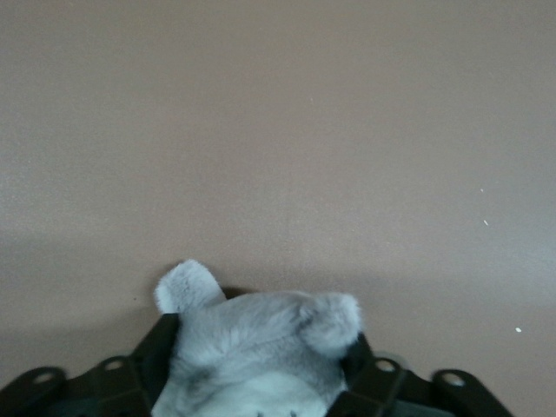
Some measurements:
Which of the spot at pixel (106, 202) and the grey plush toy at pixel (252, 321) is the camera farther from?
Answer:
spot at pixel (106, 202)
